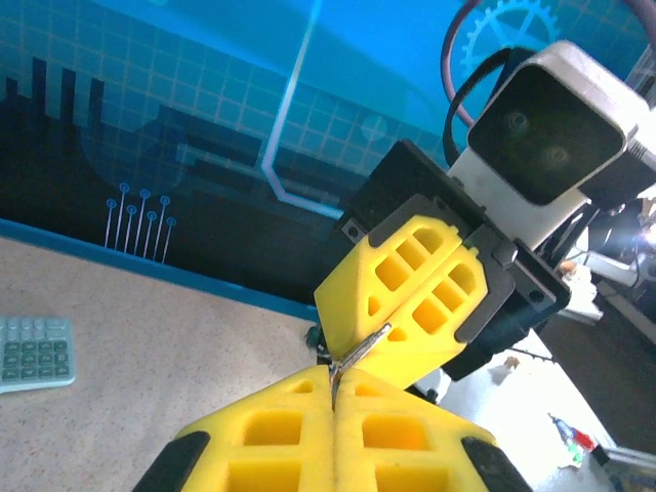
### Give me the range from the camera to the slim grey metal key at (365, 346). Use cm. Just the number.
11.6

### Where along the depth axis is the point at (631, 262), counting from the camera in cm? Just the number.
80.8

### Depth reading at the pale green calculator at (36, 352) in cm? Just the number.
50.4

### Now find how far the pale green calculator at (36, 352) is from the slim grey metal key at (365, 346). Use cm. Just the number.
55.5

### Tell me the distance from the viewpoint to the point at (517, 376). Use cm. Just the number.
88.1

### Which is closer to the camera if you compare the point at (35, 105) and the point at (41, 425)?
point at (41, 425)

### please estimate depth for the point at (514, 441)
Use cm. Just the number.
70.2

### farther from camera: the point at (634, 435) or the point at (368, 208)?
point at (634, 435)

